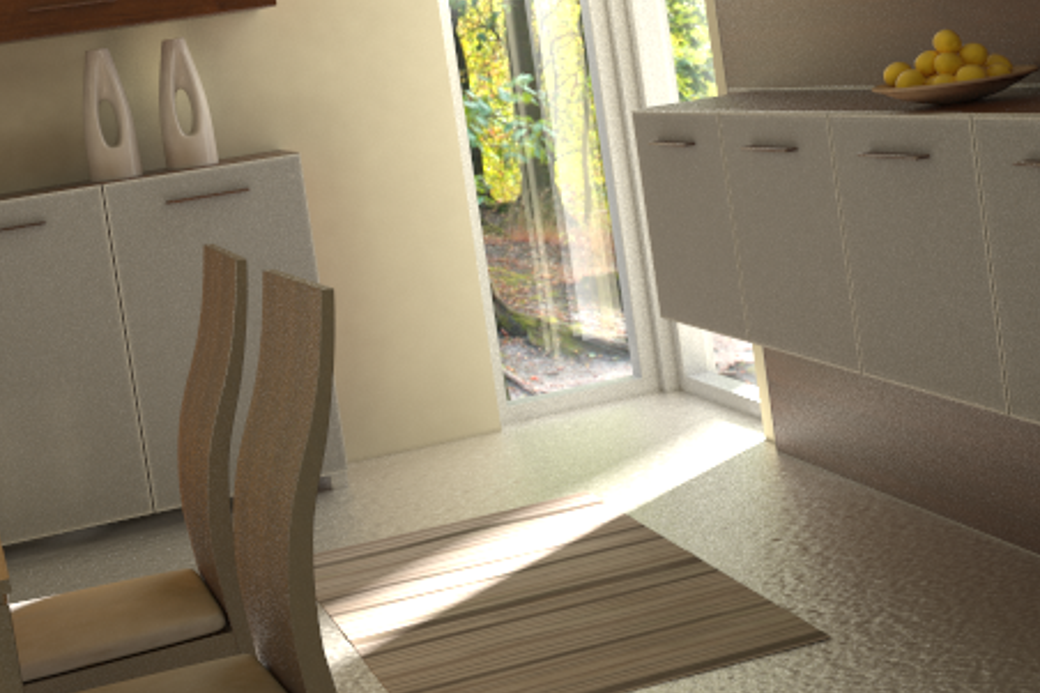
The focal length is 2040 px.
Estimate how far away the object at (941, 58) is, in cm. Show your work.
Opposite edges: (883, 81), (1016, 70)
Real size: about 27.0 cm
Size in the image = sqrt((1016 - 883)^2 + (81 - 70)^2) = 133 px
Distance from the camera = focal length * real size / size in the image = 2040 * 27.0 / 133 = 414.1 cm
